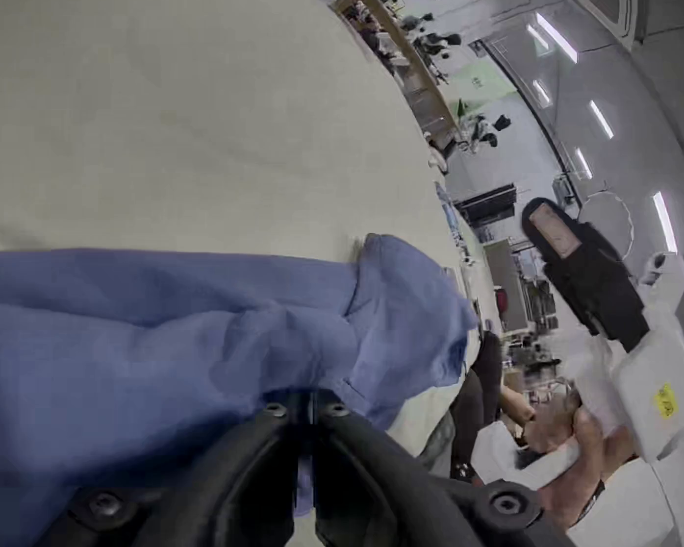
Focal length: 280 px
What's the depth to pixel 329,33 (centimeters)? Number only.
45.2

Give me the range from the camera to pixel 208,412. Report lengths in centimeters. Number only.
8.5

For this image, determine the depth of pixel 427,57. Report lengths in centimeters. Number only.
178.7

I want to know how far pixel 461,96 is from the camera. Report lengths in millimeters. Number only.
4049

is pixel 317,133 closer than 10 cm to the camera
No

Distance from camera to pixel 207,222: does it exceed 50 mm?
Yes

